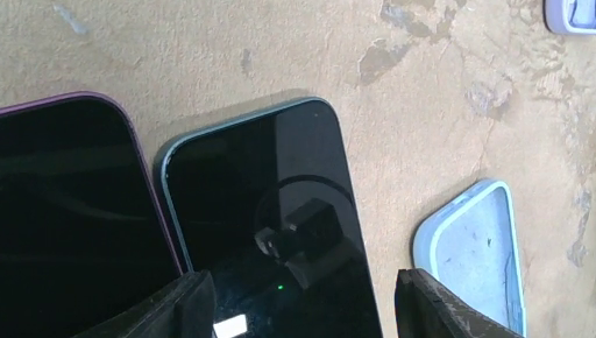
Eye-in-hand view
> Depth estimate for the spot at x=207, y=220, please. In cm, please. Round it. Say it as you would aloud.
Fifteen centimetres.
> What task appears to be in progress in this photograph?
Handling phones and phone cases
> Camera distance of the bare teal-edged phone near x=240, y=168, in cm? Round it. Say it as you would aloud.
Sixteen centimetres.
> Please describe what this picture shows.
Two dark, glossy phones with coloured edges lie side by side on a worn beige surface near light-coloured empty cases, with dark gripper fingers visible at the lower edge.
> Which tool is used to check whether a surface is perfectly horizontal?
A spirit level
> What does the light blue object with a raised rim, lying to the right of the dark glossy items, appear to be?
An empty phone case
